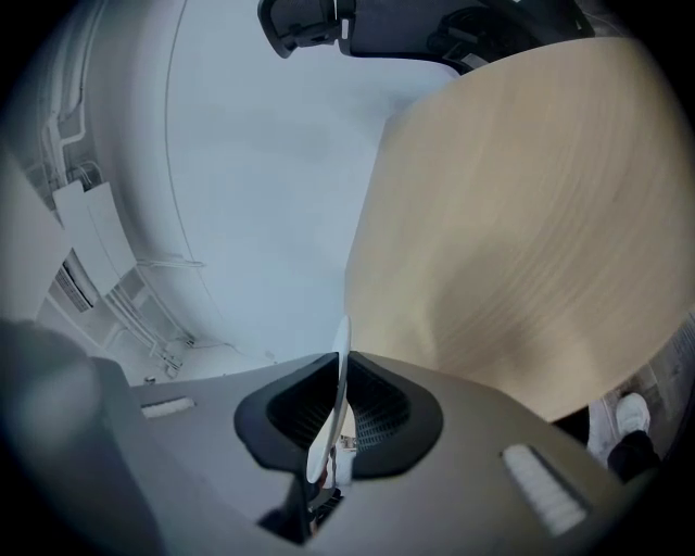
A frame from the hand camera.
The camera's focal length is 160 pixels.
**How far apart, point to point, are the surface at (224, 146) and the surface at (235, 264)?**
0.9 metres

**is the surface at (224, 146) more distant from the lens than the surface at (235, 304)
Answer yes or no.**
No

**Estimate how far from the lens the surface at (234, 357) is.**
2.5 metres

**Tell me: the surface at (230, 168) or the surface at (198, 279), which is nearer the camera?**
The surface at (230, 168)

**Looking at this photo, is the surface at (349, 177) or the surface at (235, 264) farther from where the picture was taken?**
The surface at (235, 264)

